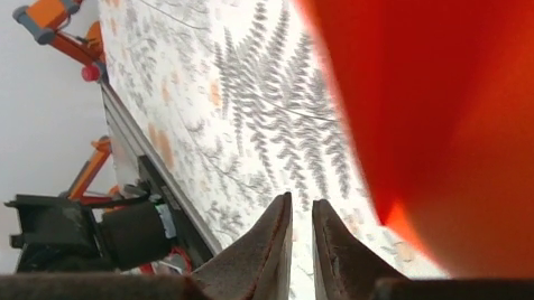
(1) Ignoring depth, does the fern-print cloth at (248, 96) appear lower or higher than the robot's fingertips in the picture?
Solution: The fern-print cloth at (248, 96) is higher in the picture.
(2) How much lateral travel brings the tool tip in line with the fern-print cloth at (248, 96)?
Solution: It comes to 3.2 centimeters to the left.
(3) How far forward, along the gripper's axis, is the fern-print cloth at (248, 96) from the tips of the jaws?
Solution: Around 10.3 centimeters forward.
